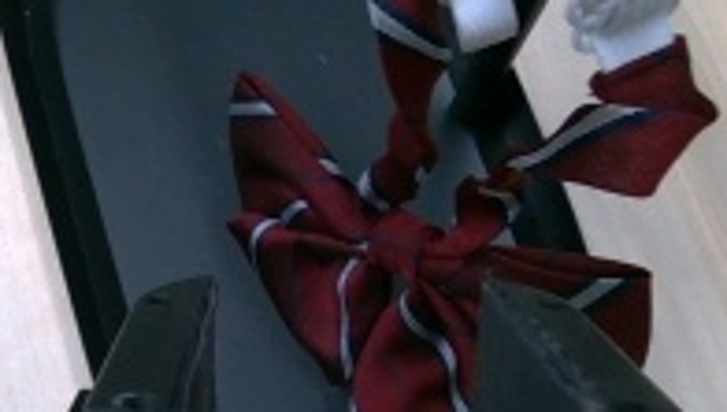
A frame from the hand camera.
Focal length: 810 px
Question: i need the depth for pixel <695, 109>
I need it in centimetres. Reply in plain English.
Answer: Close to 13.0 centimeters.

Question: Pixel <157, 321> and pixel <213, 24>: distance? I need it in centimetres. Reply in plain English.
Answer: Roughly 22.6 centimeters.

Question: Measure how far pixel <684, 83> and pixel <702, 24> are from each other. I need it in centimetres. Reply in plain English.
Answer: 21.1 centimeters

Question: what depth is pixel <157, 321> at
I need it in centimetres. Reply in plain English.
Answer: About 8.8 centimeters.

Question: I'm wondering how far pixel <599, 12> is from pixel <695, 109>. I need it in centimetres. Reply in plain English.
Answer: Straight line: 2.2 centimeters.

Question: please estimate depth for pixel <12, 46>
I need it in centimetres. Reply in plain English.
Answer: It's about 27.3 centimeters away.

